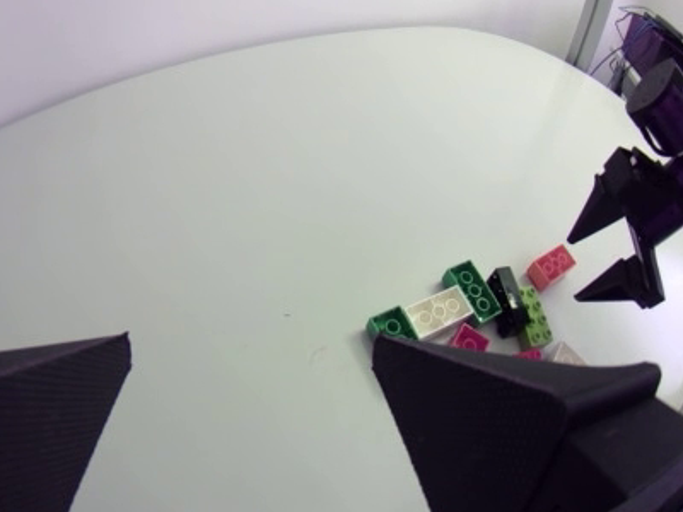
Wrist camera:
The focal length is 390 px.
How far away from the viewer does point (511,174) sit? 50.1 cm
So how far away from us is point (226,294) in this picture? 34.9 cm
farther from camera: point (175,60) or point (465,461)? Point (175,60)
